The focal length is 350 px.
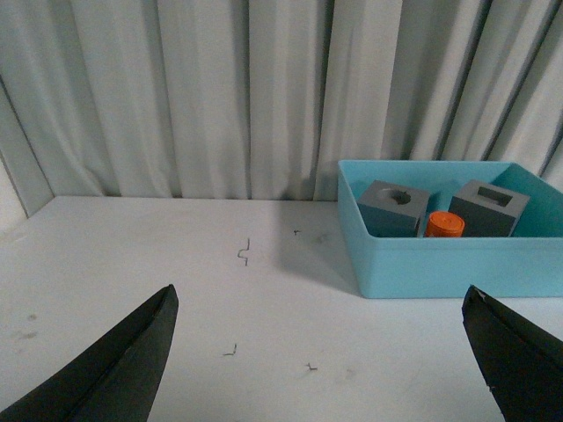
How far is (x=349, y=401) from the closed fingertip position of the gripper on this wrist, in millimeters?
296

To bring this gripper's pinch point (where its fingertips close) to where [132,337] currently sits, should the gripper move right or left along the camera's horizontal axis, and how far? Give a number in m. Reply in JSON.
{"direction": "left", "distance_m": 0.042}

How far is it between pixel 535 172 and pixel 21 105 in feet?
2.99

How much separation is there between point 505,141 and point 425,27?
0.25 meters

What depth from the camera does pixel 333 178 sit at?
0.65 meters

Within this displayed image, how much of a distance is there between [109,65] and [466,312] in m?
0.58

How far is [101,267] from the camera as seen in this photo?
1.662 ft

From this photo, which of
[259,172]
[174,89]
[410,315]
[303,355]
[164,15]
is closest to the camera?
[303,355]

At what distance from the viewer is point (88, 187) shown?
65.8 centimetres

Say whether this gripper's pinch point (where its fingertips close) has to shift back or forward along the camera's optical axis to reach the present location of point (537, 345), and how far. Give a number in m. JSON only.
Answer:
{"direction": "back", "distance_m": 0.027}

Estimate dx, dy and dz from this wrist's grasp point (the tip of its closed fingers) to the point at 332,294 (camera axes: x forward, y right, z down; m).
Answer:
(0.368, 0.059, 0.083)

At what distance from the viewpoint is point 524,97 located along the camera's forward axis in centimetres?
56.6

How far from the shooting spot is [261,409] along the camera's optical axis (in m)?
0.34

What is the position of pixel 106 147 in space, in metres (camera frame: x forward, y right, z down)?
(0.614, -0.308, -0.121)

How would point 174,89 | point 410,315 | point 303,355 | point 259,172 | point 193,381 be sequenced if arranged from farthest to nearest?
point 259,172, point 174,89, point 410,315, point 303,355, point 193,381

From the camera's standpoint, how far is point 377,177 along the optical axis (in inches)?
24.05

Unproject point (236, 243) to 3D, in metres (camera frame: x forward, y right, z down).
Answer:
(0.559, -0.072, 0.044)

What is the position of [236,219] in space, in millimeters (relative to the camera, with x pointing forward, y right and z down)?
(619, -79, 6)

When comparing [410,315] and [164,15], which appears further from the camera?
[164,15]

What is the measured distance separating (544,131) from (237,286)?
1.916 feet

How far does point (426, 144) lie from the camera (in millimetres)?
613

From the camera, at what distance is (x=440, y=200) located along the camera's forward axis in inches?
25.11

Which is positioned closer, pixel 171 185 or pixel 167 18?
pixel 167 18

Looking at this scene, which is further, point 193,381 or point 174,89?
point 174,89

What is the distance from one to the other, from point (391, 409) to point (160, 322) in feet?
1.07

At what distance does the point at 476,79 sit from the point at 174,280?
55.4cm

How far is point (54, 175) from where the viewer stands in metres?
0.65
